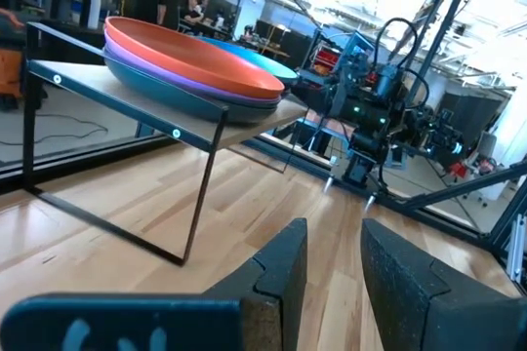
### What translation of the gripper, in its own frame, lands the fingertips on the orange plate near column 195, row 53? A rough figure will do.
left: 18 cm; up: 7 cm; forward: 40 cm

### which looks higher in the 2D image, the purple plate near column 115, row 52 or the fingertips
the purple plate near column 115, row 52

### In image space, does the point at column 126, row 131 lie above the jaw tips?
yes

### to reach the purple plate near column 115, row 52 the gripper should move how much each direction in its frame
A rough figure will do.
left: 21 cm; up: 7 cm; forward: 26 cm

